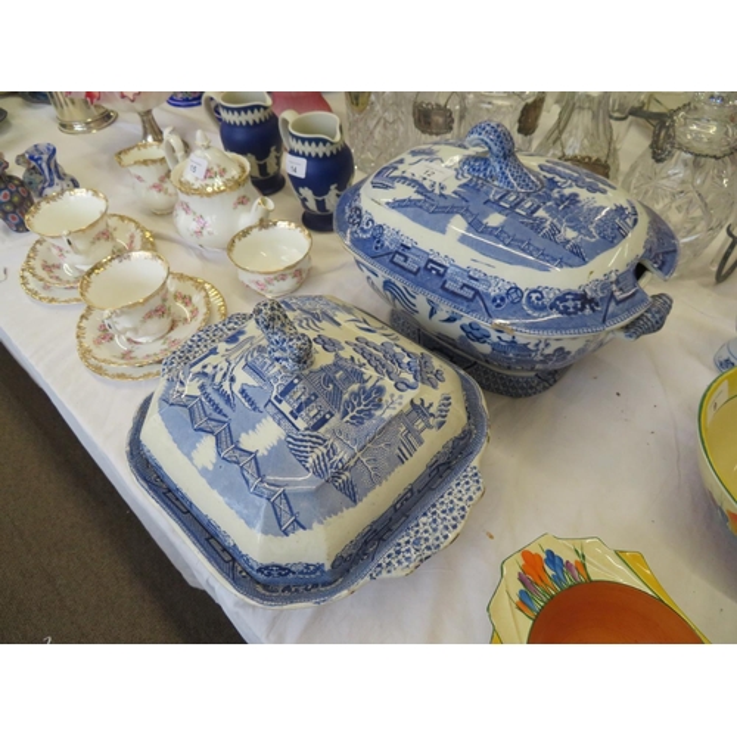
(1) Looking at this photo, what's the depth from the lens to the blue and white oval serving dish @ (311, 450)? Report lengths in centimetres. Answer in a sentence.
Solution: From the viewpoint of this photo, the blue and white oval serving dish @ (311, 450) is 49.2 cm away.
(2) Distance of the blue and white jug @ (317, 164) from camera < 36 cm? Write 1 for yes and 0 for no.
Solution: 0
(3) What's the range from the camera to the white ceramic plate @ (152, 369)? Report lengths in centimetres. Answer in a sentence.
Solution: Along the camera's viewing axis, the white ceramic plate @ (152, 369) is 67.5 cm out.
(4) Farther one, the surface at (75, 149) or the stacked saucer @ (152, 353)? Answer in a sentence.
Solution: Of the surface at (75, 149) and the stacked saucer @ (152, 353), the one farther from the camera is the surface at (75, 149).
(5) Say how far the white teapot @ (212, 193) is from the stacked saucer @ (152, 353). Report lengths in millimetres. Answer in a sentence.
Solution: The vector from the white teapot @ (212, 193) to the stacked saucer @ (152, 353) has a length of 186 mm.
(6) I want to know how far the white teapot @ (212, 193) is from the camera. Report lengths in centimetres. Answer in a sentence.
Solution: The white teapot @ (212, 193) is at a depth of 73.8 cm.
